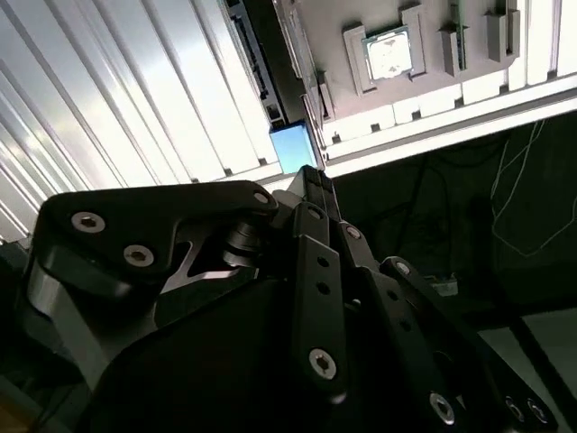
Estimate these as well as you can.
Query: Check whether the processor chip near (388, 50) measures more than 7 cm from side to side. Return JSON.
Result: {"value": false}
